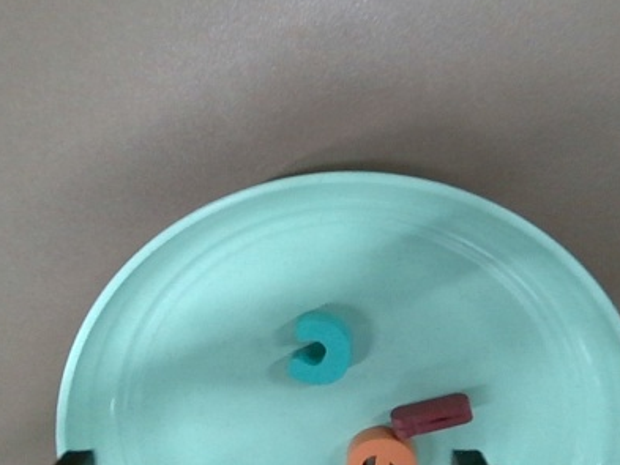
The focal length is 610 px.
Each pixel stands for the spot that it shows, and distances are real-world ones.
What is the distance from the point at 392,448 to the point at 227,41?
0.15m

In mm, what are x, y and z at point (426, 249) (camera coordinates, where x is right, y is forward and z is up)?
(38, 197, -6)

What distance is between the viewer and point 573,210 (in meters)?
0.20

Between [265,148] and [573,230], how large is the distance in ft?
0.35

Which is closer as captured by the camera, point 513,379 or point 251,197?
point 251,197

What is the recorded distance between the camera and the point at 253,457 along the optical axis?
0.725 ft

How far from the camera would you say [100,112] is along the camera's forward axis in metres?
0.20

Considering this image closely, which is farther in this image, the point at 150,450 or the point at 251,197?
the point at 150,450

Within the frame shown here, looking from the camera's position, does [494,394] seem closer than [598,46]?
No

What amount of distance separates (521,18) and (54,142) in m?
0.15

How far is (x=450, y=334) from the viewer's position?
0.21 m

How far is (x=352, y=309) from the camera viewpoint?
0.21 m

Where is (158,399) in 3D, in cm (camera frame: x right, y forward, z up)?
(-5.3, 21.3, -5.8)

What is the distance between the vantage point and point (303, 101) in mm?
196

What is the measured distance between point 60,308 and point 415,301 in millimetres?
124

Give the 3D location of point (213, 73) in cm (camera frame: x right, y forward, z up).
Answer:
(-3.1, 19.5, 5.1)

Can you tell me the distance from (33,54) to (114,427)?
0.418ft

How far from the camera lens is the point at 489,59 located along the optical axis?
19.1 centimetres

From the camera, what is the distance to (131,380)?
20.9 cm

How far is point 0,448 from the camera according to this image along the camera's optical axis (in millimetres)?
229

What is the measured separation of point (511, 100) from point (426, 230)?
50mm
